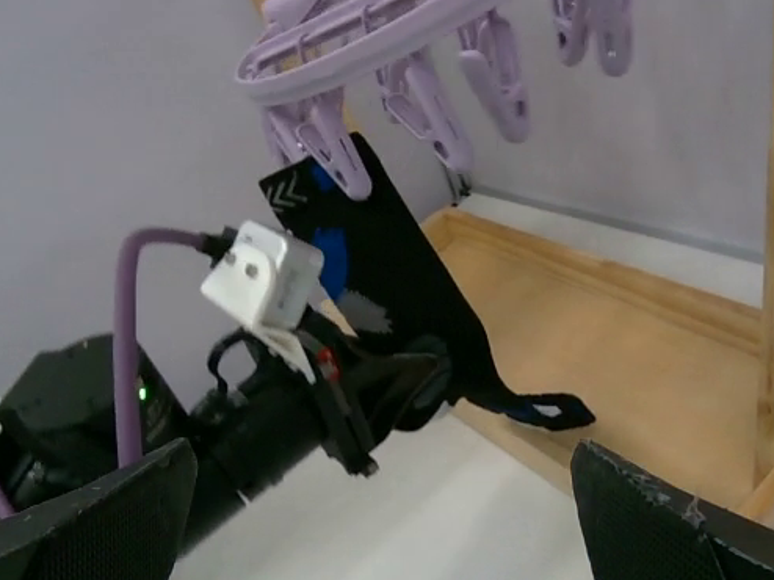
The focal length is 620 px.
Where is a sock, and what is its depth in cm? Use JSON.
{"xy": [387, 279], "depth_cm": 37.7}
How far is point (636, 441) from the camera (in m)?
0.56
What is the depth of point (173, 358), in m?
0.85
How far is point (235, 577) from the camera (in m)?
0.63
